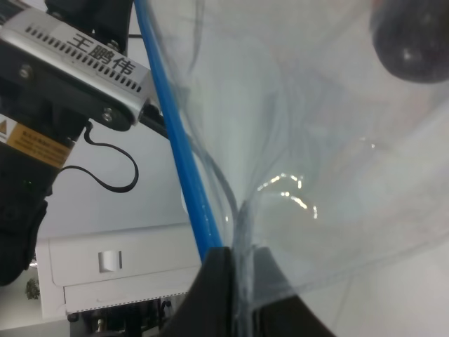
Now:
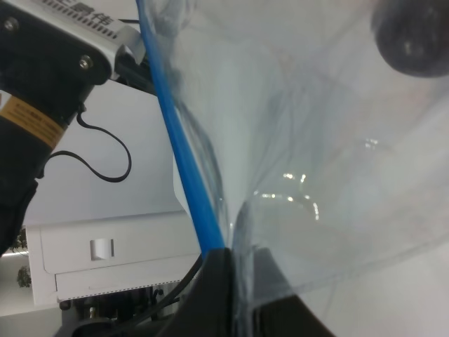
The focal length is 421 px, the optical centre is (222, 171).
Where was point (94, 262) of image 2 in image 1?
[102, 274]
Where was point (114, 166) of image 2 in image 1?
[120, 177]
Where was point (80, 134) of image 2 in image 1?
[87, 150]
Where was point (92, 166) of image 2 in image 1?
[100, 179]
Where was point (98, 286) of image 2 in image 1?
[106, 298]
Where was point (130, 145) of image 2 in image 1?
[136, 157]
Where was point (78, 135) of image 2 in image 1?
[85, 151]
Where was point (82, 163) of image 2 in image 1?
[89, 175]
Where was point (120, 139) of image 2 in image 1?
[126, 151]
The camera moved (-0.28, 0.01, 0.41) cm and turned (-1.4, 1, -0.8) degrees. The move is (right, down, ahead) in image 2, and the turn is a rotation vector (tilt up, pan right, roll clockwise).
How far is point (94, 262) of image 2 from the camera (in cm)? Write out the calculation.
Same point in image 1: (102, 274)
Lens distortion: small
Corrected for the turn = (102, 274) rotated by (1.4, -1, 0.8) degrees = (93, 262)
Disparity in x = 93 − 94 = -1 px, too small to triangulate
Depth ≈ 158.8 cm
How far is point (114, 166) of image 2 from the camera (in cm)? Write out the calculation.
Same point in image 1: (120, 177)
Lens distortion: small
Corrected for the turn = (120, 177) rotated by (1.4, -1, 0.8) degrees = (112, 165)
Disparity in x = 112 − 114 = -2 px, too small to triangulate
Depth ≈ 89.6 cm
